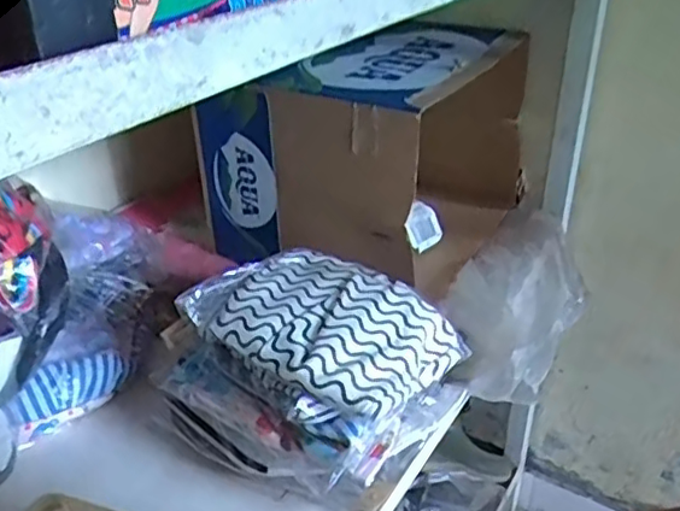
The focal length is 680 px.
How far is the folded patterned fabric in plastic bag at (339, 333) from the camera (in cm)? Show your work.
Edge pixels: (177, 300), (468, 356)
True size ≈ 29.6 cm
Size in the image = √((468 - 177)² + (356 - 300)²) = 296 px
Distance from the camera = focal length · true size / size in the image = 680 · 29.6 / 296 = 68.0 cm
